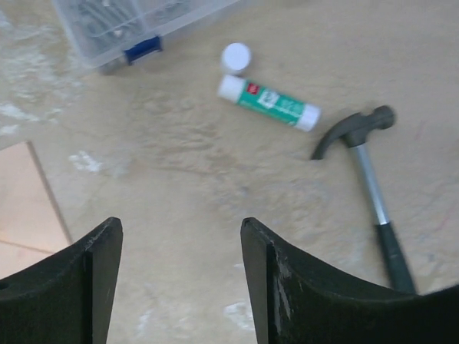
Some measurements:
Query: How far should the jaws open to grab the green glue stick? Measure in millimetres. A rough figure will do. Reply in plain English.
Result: To fit around the green glue stick, the fingers should spread 17 millimetres.
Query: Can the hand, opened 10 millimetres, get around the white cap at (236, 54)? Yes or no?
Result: no
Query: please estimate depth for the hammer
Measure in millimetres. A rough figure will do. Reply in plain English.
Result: In camera coordinates, the hammer has a depth of 246 millimetres.
